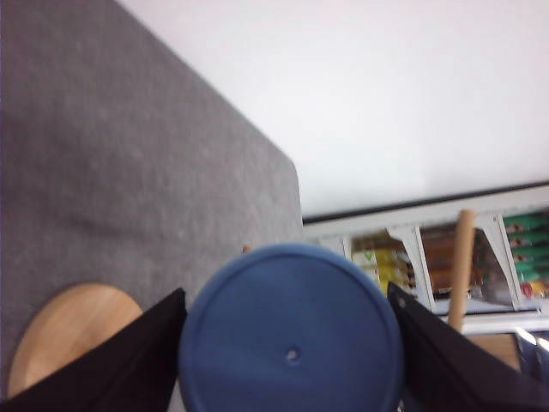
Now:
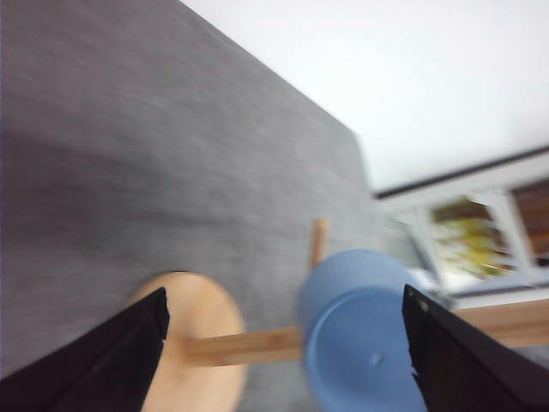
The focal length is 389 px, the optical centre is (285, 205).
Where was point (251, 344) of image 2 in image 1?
hidden
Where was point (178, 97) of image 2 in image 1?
[123, 109]
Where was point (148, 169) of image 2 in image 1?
[81, 178]
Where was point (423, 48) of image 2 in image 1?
[361, 98]
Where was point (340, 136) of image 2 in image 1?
[278, 163]
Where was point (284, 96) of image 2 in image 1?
[229, 119]
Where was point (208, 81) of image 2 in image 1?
[156, 97]
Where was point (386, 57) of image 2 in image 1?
[328, 99]
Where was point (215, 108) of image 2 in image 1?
[159, 123]
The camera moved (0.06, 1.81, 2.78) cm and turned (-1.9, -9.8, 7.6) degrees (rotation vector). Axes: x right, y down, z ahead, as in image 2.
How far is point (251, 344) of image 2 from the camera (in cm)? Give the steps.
Match in image 1: hidden, so can't triangulate
Depth by eye ≈ 32.2 cm
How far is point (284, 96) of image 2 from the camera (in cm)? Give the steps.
Match in image 1: (229, 119)
Lens distortion: small
Corrected for the turn = (229, 119) rotated by (1.9, 9.8, -7.6) degrees = (284, 110)
Disparity in y = 110 - 96 = 14 px
Pixels from centre = 110 - 205 = -95 px
Depth = (focal length × move down - pixels from centre × move ahead) / disparity = (389 × 1.81 - (-95) × 2.78) / 14 = (704.09 - (-264.1)) / 14 = 968.19 / 14 = 69.2 cm
